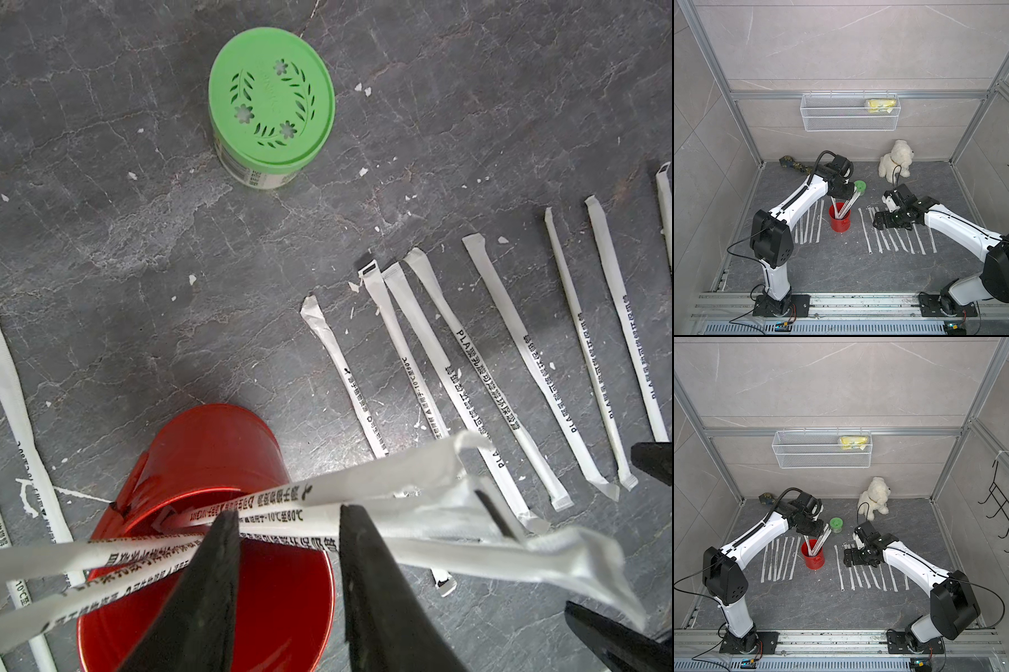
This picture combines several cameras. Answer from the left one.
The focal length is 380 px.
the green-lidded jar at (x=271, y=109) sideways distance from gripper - Left by 0.010 m.
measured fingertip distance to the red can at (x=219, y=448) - 0.088 m.
